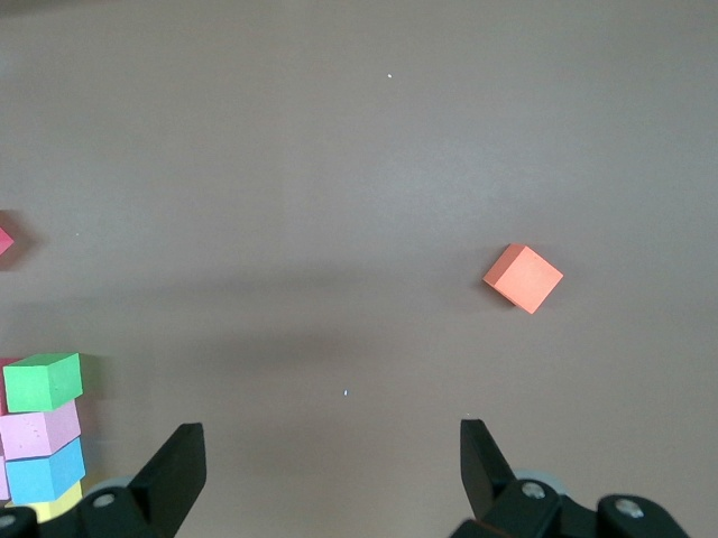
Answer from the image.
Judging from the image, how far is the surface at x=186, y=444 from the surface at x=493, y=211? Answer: Approximately 51.5 cm.
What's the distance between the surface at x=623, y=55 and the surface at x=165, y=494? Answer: Approximately 66.9 cm.
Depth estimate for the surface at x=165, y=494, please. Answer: Approximately 11.9 cm.
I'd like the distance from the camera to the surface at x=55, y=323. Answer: Approximately 61.1 cm.
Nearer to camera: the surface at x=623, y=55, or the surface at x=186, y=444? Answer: The surface at x=186, y=444.
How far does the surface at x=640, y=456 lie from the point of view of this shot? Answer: Approximately 60.3 cm.
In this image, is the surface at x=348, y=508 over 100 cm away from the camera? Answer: No.
